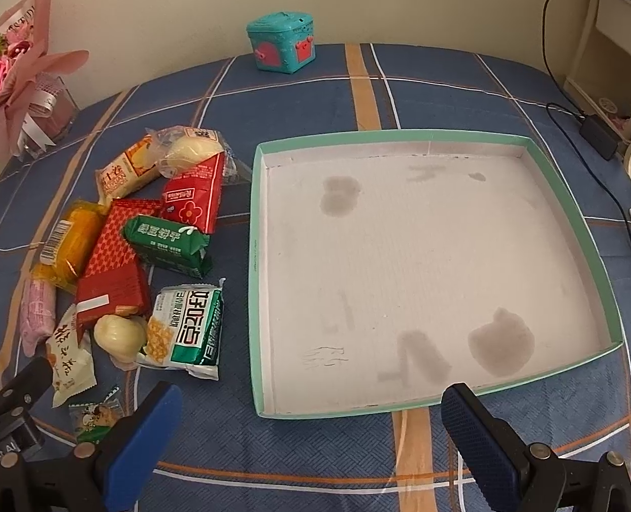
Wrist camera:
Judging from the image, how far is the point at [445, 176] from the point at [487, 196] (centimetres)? It comes to 4.5 cm.
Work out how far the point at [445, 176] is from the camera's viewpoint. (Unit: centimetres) Roughly 27.4 cm from the viewpoint.
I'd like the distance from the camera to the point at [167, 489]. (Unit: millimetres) The camera is 154 mm from the point at [167, 489].
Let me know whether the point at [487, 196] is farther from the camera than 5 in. Yes.
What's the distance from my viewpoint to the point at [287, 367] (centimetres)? Approximately 19.9 cm.
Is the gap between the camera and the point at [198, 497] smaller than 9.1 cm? No.
